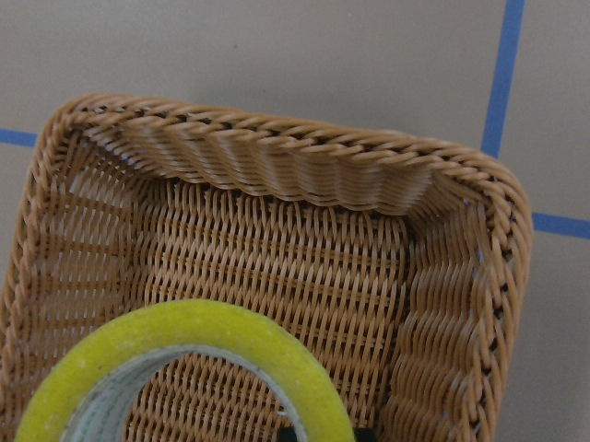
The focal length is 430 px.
- Are the camera and point x=401, y=71 separated by more than 50 centimeters?
- no
- Are the camera and point x=15, y=205 separated by more than 10 centimeters?
- yes
- Are the camera and point x=414, y=145 separated by more than 30 centimeters?
- no
- Are the camera and point x=477, y=412 separated by more than 10 centimeters?
- yes
- Are the camera and point x=400, y=403 separated by more than 40 centimeters?
- no
- Are the camera and point x=576, y=35 separated by more than 50 centimeters?
- no
